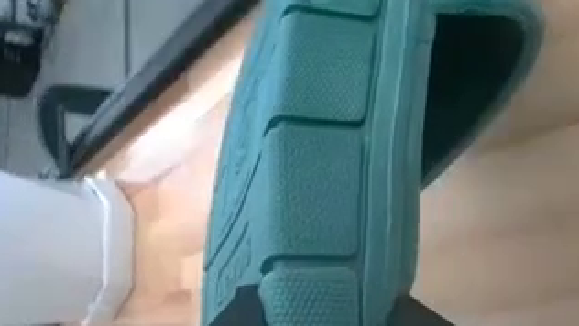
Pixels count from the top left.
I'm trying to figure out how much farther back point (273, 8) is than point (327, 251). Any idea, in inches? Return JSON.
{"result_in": 1.3}
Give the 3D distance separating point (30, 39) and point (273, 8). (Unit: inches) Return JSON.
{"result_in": 185.5}
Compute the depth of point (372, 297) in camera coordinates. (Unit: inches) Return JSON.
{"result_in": 3.6}
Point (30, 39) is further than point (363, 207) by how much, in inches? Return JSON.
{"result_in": 167.3}
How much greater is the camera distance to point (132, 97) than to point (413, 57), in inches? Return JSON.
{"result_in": 15.1}
